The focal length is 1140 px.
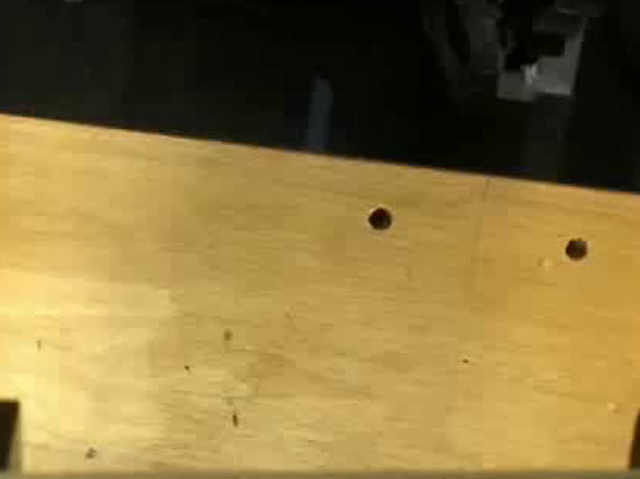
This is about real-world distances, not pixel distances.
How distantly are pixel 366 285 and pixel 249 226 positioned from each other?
0.180 ft

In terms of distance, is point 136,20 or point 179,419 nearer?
point 179,419

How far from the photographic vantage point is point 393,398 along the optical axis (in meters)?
0.49

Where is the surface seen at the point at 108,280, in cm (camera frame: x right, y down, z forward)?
(-9.1, 1.8, 48.5)

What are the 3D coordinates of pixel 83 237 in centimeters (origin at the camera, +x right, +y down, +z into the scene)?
(-10.2, -0.1, 48.3)

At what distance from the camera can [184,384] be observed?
490 mm

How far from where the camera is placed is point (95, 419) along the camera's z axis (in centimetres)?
49.0

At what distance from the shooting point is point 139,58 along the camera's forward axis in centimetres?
116.8

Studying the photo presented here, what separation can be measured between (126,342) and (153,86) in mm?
718

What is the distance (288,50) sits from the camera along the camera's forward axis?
1.18m

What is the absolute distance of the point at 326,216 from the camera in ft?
1.60

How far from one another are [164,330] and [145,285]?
21 millimetres

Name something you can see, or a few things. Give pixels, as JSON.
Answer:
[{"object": "pale rubber band", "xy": [326, 478]}]

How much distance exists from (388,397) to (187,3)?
757 millimetres

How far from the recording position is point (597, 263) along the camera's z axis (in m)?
0.49

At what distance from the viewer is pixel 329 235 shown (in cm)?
48.8

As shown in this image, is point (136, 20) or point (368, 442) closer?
point (368, 442)
